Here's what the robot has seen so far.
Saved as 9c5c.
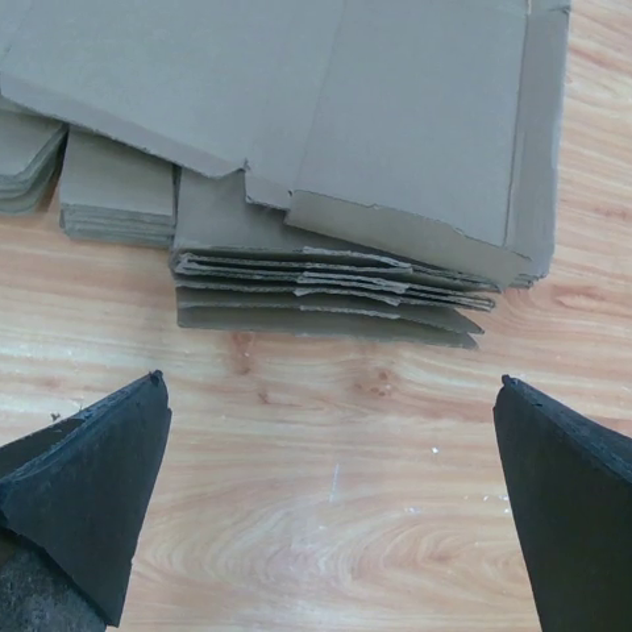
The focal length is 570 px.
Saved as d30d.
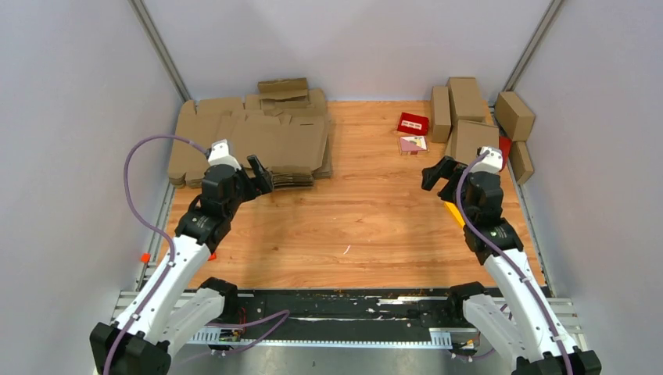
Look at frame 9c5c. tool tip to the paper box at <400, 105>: 28 cm
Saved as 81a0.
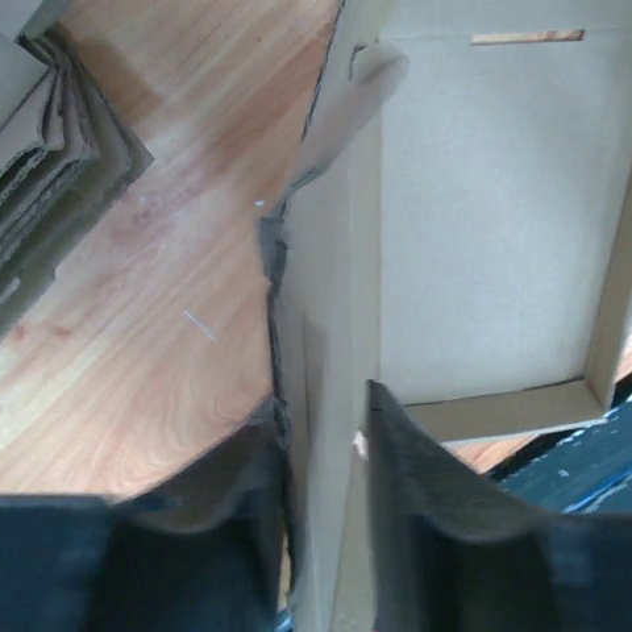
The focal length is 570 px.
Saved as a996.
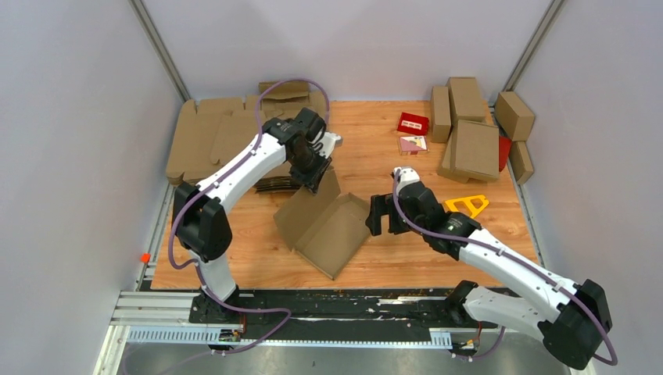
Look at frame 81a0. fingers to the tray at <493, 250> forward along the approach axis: 13 cm
